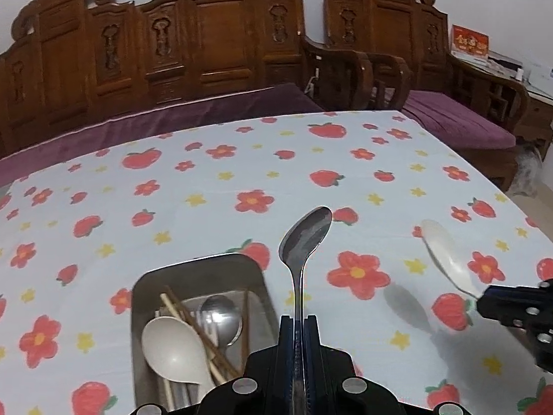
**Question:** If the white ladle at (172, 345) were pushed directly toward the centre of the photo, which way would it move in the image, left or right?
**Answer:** right

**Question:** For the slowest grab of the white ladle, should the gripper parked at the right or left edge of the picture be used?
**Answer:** right

